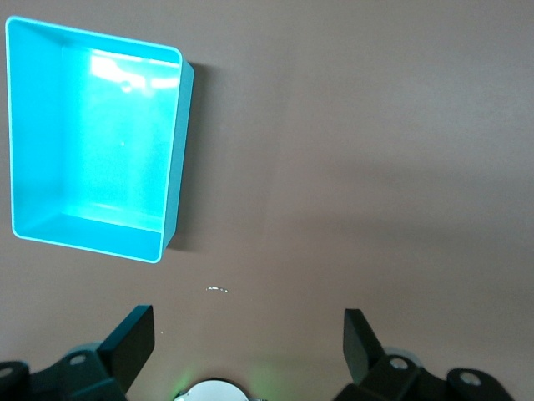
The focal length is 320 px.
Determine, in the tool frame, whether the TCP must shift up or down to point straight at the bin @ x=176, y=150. up
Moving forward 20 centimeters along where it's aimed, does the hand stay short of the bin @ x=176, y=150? yep
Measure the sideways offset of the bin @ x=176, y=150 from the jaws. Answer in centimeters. 13.9 centimeters to the left
